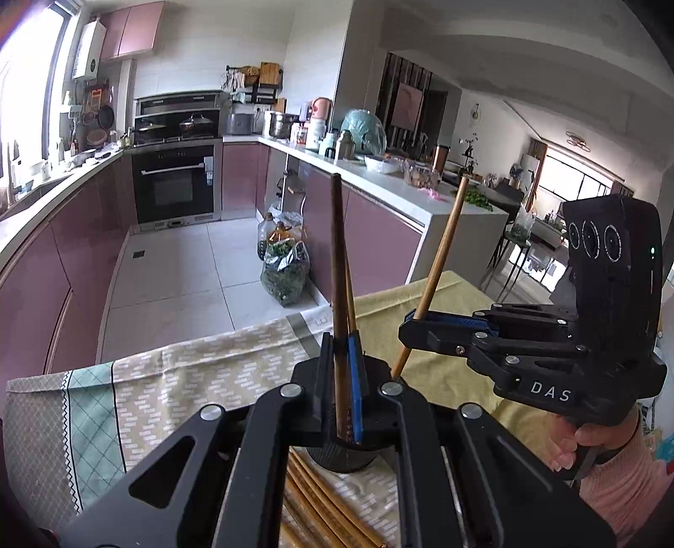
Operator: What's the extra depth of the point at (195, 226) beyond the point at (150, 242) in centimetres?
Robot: 33 cm
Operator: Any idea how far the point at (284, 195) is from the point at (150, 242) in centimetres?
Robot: 124 cm
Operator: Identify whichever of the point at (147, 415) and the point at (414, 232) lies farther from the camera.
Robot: the point at (414, 232)
